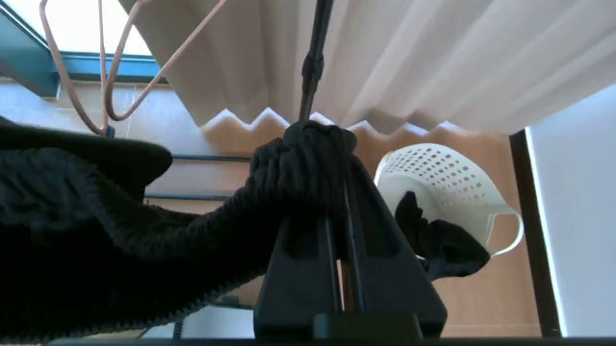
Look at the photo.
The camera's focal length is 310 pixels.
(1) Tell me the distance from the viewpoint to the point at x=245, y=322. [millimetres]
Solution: approximately 912 mm
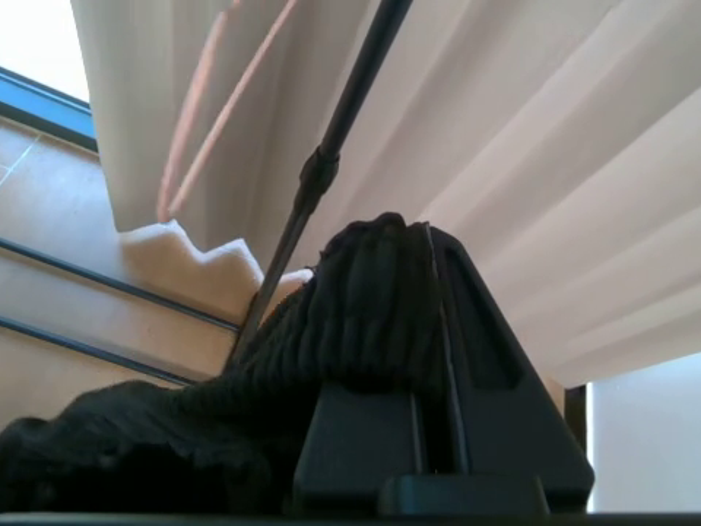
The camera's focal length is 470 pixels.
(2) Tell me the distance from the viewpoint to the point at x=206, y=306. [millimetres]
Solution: approximately 1249 mm
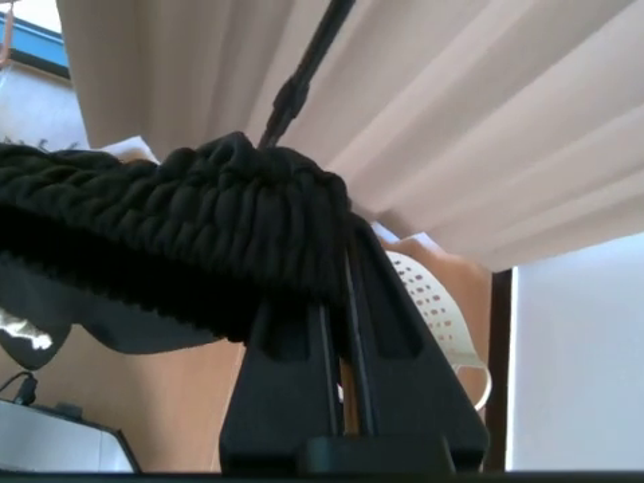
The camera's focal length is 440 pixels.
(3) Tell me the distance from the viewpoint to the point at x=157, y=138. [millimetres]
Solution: approximately 1124 mm
